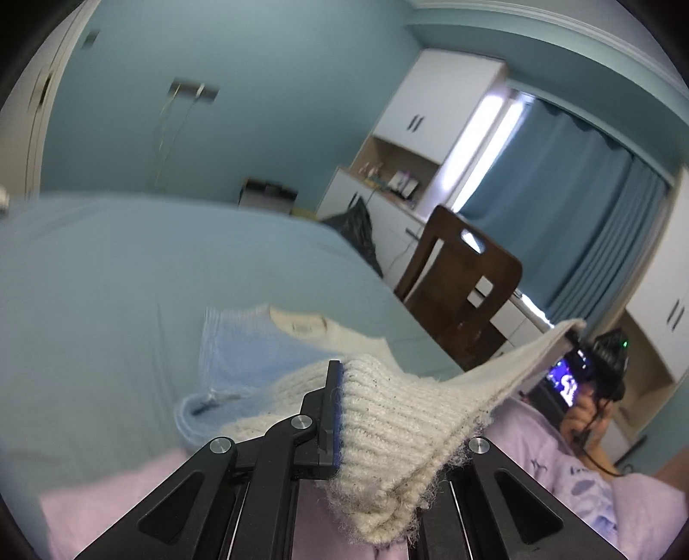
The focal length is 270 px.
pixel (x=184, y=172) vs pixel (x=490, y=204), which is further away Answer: Pixel (x=490, y=204) sits farther back.
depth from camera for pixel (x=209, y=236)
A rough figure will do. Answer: Around 0.76 m.
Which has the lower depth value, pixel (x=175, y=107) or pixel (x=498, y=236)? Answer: Pretty sure it's pixel (x=175, y=107).
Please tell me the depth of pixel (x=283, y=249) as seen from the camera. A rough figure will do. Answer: The depth is 0.94 m.
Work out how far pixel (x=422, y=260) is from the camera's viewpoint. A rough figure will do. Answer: Somewhere near 1.05 m.
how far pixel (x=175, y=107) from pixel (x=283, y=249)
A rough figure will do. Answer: That's roughly 1.31 m.
